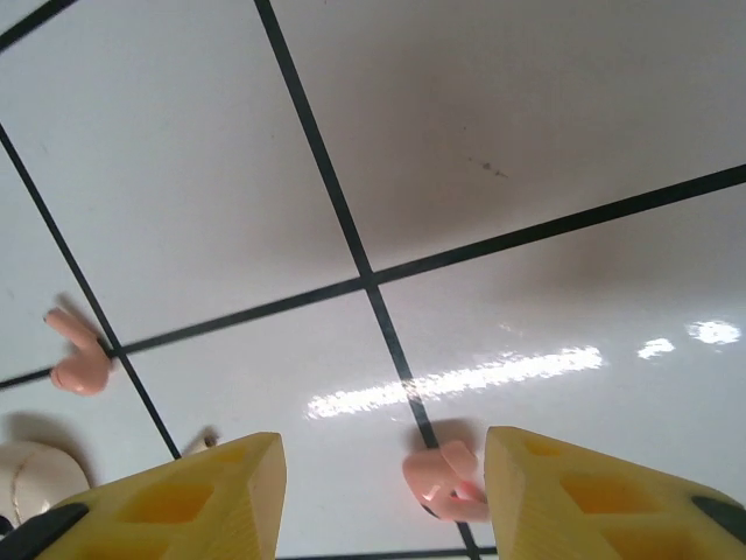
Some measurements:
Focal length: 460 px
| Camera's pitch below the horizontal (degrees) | 66° |
